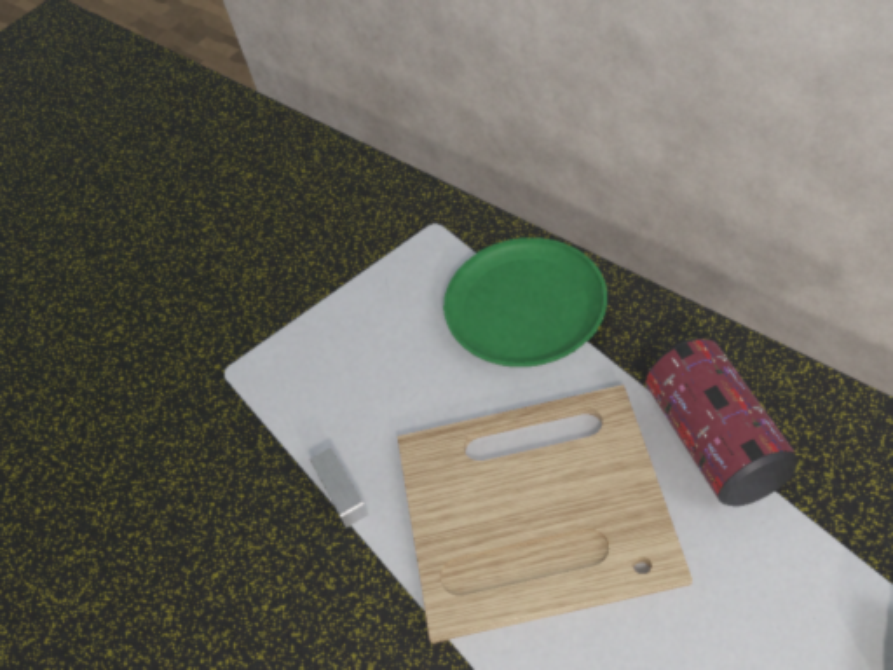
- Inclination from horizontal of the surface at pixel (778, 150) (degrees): 90
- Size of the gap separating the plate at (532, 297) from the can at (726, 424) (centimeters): 7.2
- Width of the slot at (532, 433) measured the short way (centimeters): 2.9
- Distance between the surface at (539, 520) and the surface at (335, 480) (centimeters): 16.9
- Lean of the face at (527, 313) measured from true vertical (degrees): 90
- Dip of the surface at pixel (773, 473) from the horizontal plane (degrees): 90
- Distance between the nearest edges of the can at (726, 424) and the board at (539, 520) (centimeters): 1.8
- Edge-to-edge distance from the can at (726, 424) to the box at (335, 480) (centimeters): 24.9
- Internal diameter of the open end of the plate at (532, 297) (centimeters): 14.3
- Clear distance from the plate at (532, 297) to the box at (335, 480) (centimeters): 14.8
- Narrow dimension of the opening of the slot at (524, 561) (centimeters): 3.1
